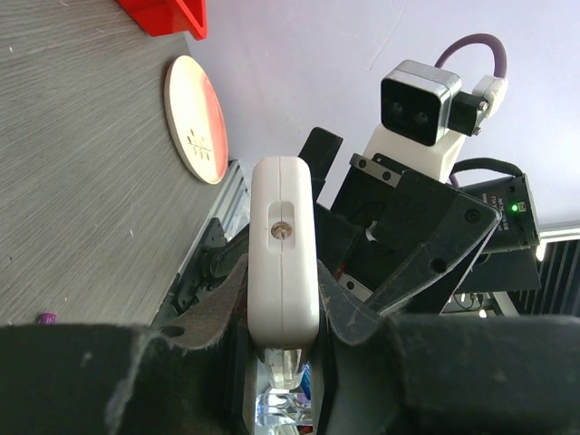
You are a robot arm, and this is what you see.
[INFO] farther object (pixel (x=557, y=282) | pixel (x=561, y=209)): pixel (x=557, y=282)
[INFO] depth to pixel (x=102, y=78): 37.8 cm
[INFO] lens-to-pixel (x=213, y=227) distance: 59.0 cm
